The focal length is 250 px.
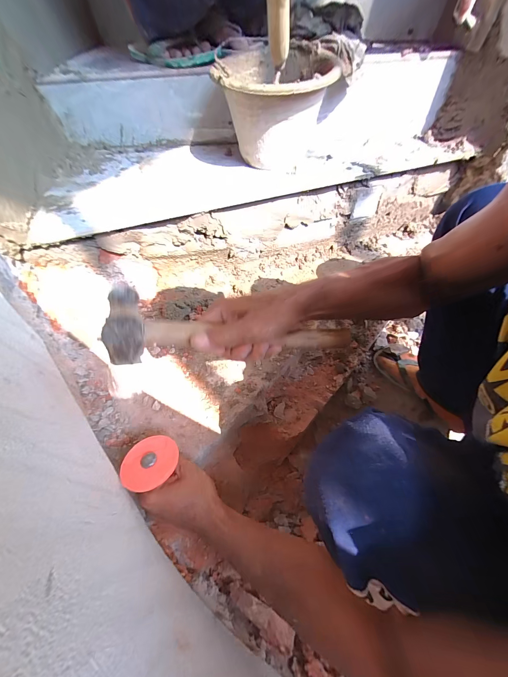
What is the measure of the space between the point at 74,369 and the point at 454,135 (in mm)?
1019

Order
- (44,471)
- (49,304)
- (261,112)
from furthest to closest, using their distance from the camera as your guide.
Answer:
(49,304), (261,112), (44,471)

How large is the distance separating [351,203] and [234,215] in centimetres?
29.2

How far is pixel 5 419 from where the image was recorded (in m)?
0.215

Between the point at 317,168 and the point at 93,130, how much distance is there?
637mm

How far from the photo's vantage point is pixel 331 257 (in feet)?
2.325

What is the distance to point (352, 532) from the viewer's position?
192 mm

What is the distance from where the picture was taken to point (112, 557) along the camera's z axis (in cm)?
22.1

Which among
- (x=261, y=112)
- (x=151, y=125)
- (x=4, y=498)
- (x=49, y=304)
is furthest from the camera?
(x=151, y=125)

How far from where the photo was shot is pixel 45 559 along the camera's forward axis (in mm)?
157

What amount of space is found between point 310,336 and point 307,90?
0.468 metres

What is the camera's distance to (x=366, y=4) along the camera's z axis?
2.172 feet

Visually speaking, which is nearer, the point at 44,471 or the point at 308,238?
the point at 44,471

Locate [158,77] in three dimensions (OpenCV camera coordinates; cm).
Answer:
(-23.6, -64.4, 62.7)

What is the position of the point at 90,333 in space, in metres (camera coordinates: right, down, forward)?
(-0.381, -0.012, 0.592)

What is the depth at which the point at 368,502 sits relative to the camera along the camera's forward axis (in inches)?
7.49

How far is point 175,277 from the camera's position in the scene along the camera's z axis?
65.1cm

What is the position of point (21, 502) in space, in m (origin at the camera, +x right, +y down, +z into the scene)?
(-0.156, 0.111, 0.171)

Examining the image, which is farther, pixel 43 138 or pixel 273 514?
pixel 43 138

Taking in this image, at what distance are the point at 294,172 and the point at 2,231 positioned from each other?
589mm

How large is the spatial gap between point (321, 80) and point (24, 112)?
0.661 meters

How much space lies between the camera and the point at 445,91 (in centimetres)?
58.8

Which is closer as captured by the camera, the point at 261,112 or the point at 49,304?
the point at 261,112
